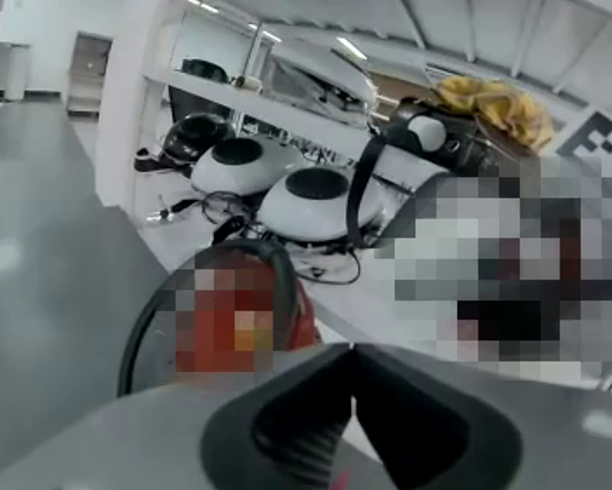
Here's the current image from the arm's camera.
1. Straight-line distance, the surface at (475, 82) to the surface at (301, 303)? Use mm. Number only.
522
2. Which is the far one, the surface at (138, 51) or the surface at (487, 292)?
surface at (138, 51)
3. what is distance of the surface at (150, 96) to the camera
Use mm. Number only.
1052
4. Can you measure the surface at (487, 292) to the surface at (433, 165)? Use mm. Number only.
329
